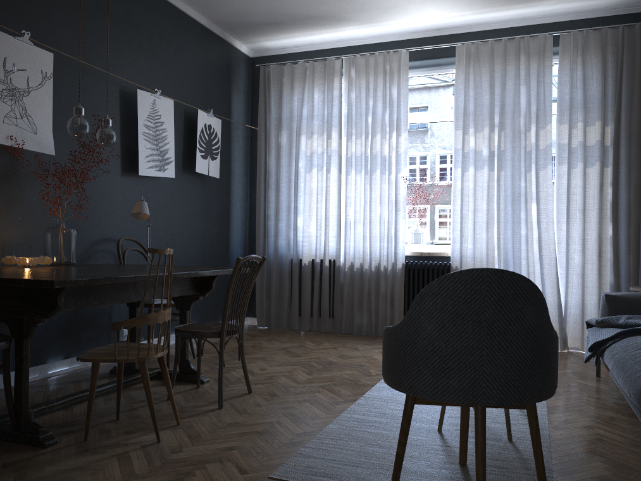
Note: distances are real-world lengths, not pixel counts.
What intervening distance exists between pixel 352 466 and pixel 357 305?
3.35 metres

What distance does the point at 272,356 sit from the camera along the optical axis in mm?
4418

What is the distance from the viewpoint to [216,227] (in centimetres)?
559

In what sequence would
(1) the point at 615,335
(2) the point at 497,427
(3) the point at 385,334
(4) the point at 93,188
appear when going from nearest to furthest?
(3) the point at 385,334, (2) the point at 497,427, (1) the point at 615,335, (4) the point at 93,188

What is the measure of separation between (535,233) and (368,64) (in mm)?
2264

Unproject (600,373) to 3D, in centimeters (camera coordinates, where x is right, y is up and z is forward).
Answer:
(200, -95, 400)

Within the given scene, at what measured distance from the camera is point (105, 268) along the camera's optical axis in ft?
10.7

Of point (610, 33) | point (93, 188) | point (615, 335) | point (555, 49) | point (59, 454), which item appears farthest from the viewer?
point (555, 49)

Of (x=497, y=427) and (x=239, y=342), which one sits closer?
(x=497, y=427)

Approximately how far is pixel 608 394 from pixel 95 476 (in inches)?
114

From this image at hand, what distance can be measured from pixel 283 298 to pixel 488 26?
10.9 feet

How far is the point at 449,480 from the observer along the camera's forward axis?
2.08 m

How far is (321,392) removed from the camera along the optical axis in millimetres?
3328

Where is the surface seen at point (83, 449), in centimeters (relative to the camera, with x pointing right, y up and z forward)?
(-100, -88, 235)

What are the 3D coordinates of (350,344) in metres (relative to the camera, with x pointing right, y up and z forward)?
(0.27, -0.93, 5.00)

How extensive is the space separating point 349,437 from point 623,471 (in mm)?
1117

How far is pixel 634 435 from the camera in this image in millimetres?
2641

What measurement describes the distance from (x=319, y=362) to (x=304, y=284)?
64.8 inches

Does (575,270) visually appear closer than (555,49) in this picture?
Yes

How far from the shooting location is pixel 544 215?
16.1 ft

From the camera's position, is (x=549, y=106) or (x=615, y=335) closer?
(x=615, y=335)

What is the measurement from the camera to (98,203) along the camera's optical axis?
4.07 metres

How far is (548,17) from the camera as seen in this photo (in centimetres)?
513
